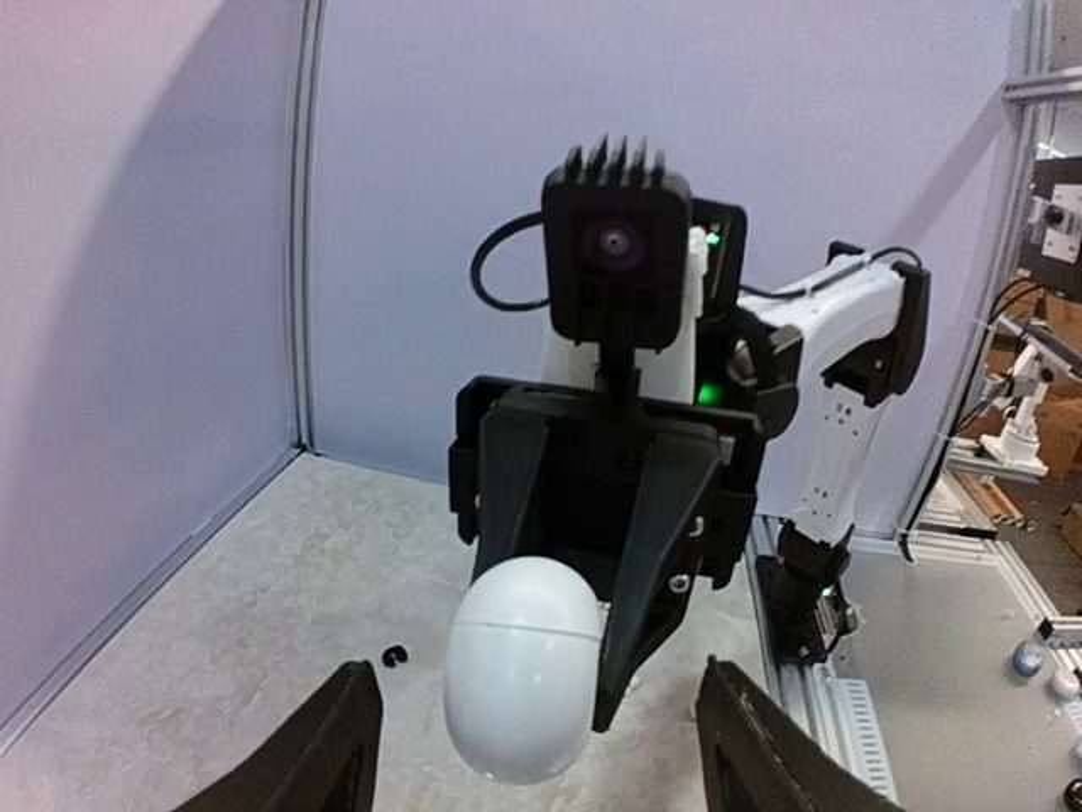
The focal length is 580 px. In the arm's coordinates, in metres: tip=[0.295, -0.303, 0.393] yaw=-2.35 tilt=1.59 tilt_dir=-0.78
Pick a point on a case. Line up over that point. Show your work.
Case: at (526, 669)
Where the gripper would land: (538, 696)
Error right in the image ≈ -0.004 m
Error up in the image ≈ -0.008 m, after correcting for the viewing angle (in raw pixels, the point is above the landing spot)
Image right, in the arm's axes = (cos(yaw), sin(yaw)) = (cos(-2.35), sin(-2.35)) = (-0.703, -0.711)
Image up, in the arm's axes = (-sin(yaw), cos(yaw)) = (0.711, -0.703)
Move = error right · image right + error up · image up = -0.004 · (-0.703, -0.711) + (-0.008) · (0.711, -0.703) = (-0.003, 0.008) m
New position = tip + move = (0.295, -0.303) + (-0.003, 0.008) = (0.292, -0.295) m
Length of the move = √((-0.003)² + 0.008²) = 0.009 m
Already lined up (within 0.02 m)? 0.009 < 0.02, so yes
